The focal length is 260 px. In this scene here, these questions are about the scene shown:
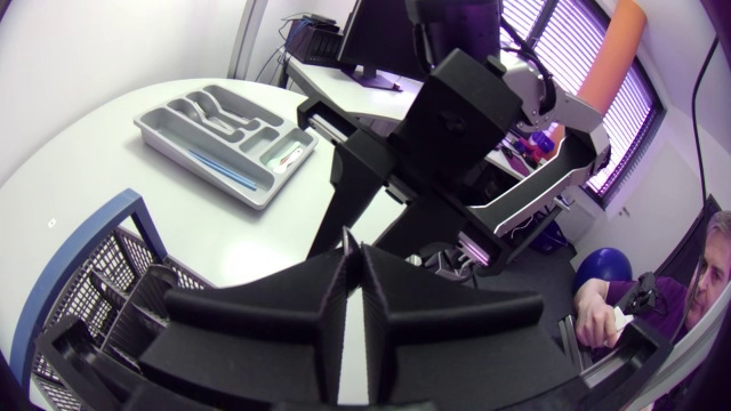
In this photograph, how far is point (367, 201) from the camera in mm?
128

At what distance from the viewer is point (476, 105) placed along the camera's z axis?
0.303ft

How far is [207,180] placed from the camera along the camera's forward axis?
0.424 metres

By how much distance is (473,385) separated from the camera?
2.6 cm

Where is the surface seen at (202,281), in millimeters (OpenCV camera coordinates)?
(-146, 92, 207)

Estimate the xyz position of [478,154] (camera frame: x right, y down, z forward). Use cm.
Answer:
(5.7, -1.5, 11.1)

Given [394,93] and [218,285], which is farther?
[394,93]

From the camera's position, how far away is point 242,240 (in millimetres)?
376

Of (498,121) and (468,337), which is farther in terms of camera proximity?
(498,121)

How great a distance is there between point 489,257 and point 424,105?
9.9 cm

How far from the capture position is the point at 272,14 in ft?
3.768

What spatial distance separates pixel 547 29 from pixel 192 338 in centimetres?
285.0

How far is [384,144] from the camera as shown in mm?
141

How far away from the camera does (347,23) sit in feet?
3.275

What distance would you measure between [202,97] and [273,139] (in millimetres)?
236

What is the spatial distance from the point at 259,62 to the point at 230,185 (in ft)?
3.959

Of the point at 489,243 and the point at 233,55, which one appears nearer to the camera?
the point at 489,243

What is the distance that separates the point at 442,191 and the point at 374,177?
3.9 centimetres

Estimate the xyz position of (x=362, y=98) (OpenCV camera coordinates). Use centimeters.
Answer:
(3.5, -38.8, 110.2)

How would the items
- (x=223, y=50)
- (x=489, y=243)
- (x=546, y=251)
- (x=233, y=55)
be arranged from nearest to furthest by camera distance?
(x=489, y=243) → (x=233, y=55) → (x=223, y=50) → (x=546, y=251)

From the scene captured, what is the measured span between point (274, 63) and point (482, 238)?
1596mm

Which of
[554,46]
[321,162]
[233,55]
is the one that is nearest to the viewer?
[321,162]

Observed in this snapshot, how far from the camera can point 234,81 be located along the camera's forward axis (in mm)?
782
